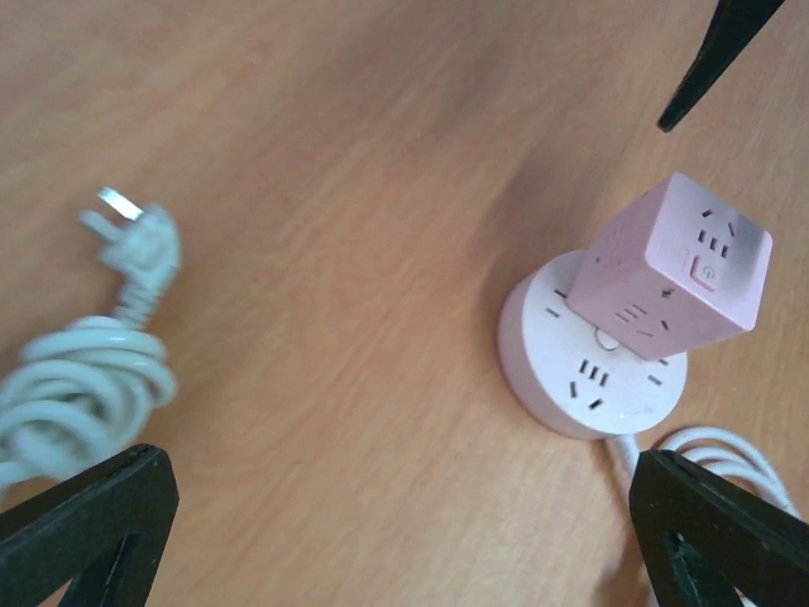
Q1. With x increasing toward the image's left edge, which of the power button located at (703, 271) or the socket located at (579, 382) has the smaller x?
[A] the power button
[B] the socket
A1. A

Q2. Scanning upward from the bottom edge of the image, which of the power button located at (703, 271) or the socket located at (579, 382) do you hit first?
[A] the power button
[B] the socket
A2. B

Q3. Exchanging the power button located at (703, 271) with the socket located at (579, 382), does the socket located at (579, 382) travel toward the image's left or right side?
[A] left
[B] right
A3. B

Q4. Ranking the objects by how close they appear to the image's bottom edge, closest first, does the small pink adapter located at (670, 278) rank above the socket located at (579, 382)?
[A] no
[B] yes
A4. A

